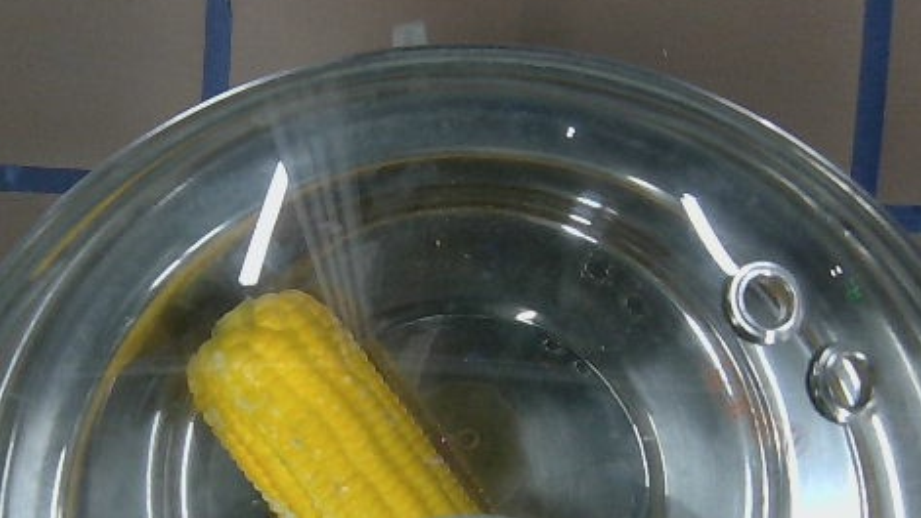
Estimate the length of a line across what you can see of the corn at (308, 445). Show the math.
Physical size ≈ 4.7 cm
Edge pixels: (254, 486), (385, 388)
Size in the image = √((385 - 254)² + (486 - 388)²) = 164 px
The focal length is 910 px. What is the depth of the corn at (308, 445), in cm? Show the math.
Depth = focal length × physical size / size in the image = 910 × 4.7 / 164 = 26.1 cm
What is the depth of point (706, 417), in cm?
26.1
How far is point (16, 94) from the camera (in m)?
0.345
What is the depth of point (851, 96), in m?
0.325
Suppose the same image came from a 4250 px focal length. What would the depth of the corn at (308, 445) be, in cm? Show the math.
Depth = focal length × physical size / size in the image = 4250 × 4.7 / 164 = 121.8 cm
